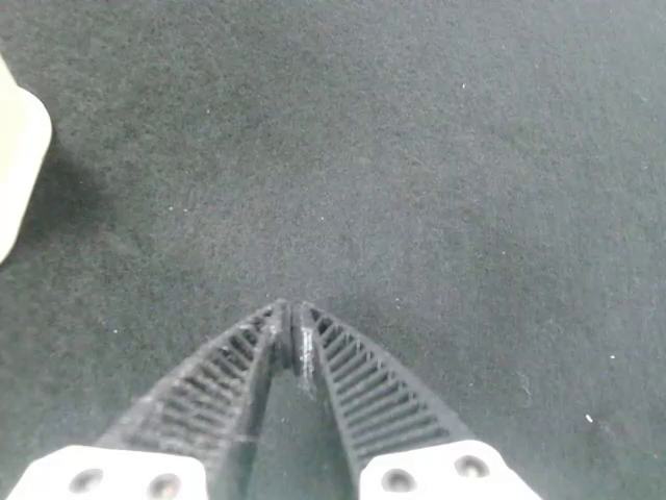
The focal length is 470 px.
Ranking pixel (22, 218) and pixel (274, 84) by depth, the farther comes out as pixel (274, 84).
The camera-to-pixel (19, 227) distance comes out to 0.161m.
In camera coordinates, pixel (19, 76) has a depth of 0.179m.
